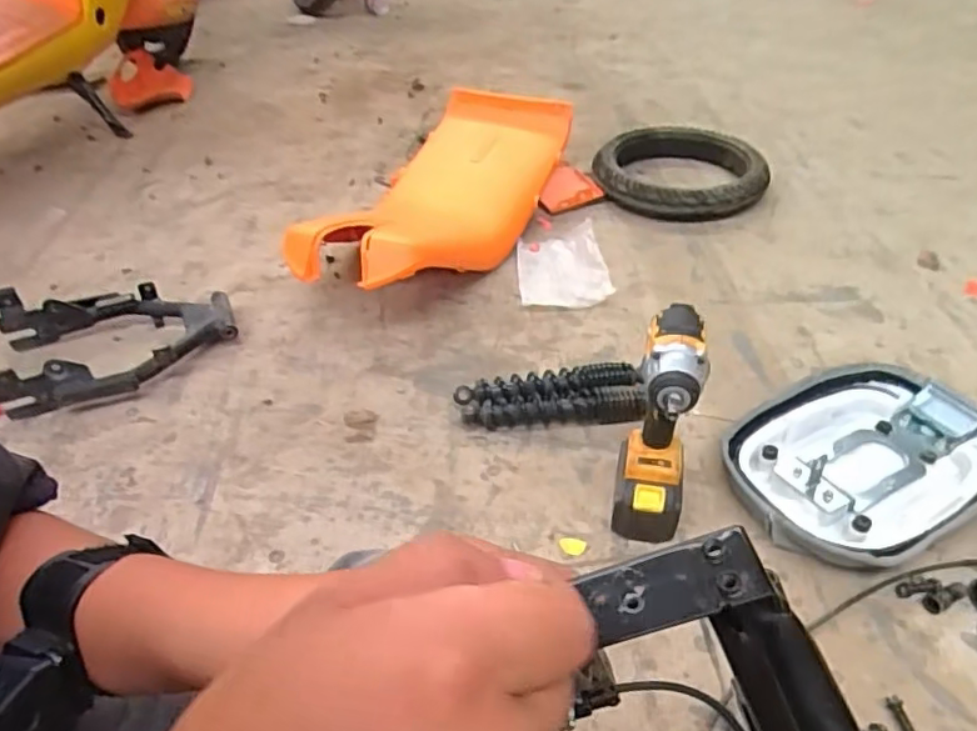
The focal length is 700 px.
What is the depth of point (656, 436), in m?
0.761
